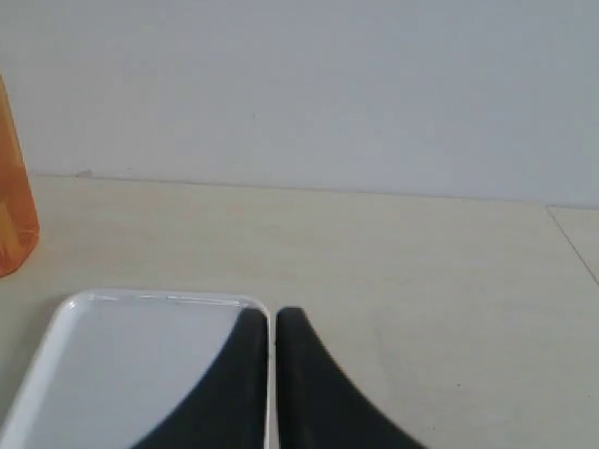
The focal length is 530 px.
Query: How much does the wrist need to advance for the fingertips to be even with the white tray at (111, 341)? A rough figure will do.
Result: 30 centimetres
Query: Estimate the left/right move needed to align the gripper with the white tray. A rough figure will do.
Result: left 14 centimetres
